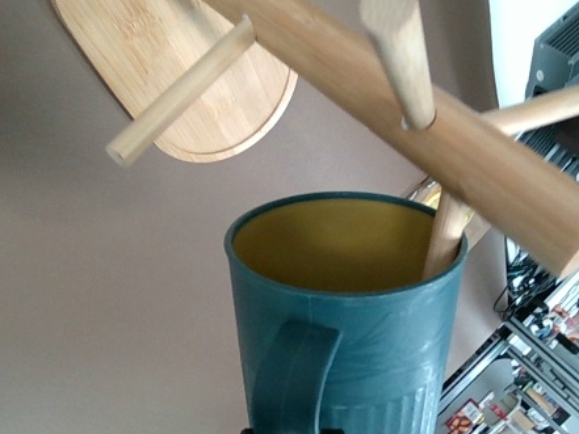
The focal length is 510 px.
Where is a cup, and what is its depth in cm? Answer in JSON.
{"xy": [343, 332], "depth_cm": 13.5}
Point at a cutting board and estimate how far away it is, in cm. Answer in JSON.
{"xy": [142, 29], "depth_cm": 30.7}
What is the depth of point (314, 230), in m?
0.199
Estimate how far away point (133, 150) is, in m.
0.195
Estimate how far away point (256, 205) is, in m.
0.502
